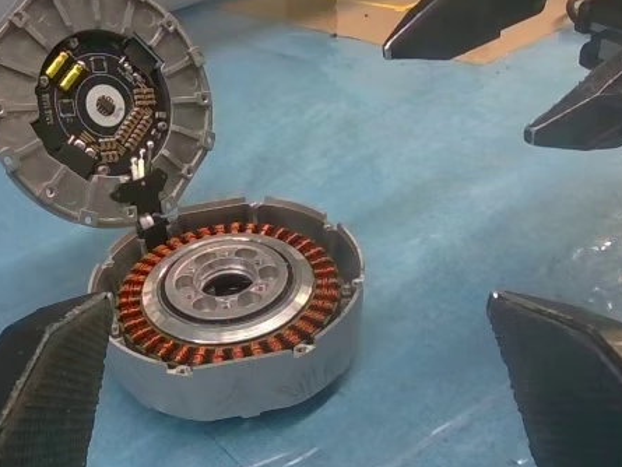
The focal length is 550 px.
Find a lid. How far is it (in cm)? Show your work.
Pixel: (92, 90)
Opposite edges: (28, 193), (166, 10)
Size in pixels = sqrt((166 - 28)^2 + (193 - 10)^2) = 229 px
Real size: about 8.5 cm
Depth = focal length * real size / size in pixels = 550 * 8.5 / 229 = 20.4 cm
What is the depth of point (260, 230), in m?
0.21
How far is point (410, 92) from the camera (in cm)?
39.0
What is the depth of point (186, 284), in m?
0.19
